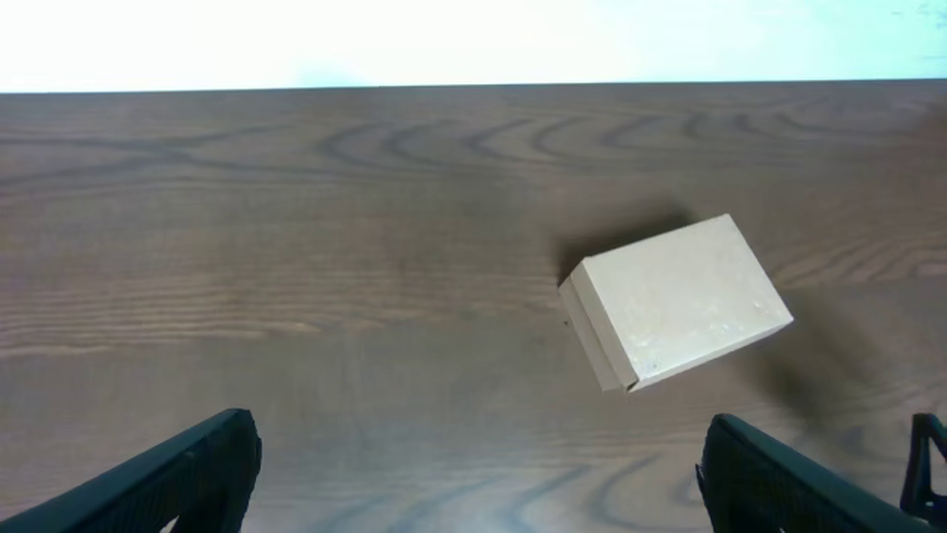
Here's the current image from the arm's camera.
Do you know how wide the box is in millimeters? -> 142 mm
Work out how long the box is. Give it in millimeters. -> 218 mm
